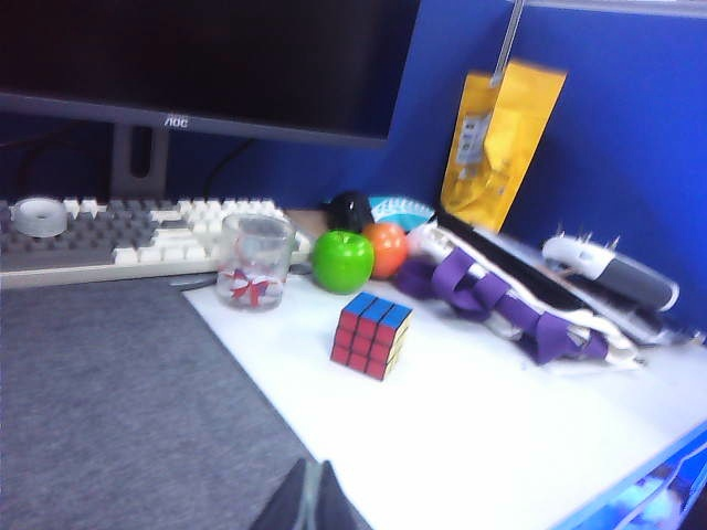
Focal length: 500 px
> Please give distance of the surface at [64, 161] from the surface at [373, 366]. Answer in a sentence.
The real-world distance between the surface at [64, 161] and the surface at [373, 366] is approximately 44.0 centimeters.
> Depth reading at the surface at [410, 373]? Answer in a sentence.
The camera sees the surface at [410, 373] at a depth of 50.1 centimeters.
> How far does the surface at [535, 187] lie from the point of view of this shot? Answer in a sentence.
The distance from the camera to the surface at [535, 187] is 92.2 centimeters.
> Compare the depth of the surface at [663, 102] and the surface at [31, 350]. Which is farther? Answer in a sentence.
Measured from the camera, the farther of the surface at [663, 102] and the surface at [31, 350] is the surface at [663, 102].
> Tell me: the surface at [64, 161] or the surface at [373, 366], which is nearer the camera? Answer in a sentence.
Of the surface at [64, 161] and the surface at [373, 366], the shallower in depth is the surface at [373, 366].
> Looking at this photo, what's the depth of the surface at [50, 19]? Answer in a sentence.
The distance between the lens and the surface at [50, 19] is 43.2 centimeters.
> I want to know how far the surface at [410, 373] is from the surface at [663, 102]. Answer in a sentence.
The distance from the surface at [410, 373] to the surface at [663, 102] is 60.1 centimeters.
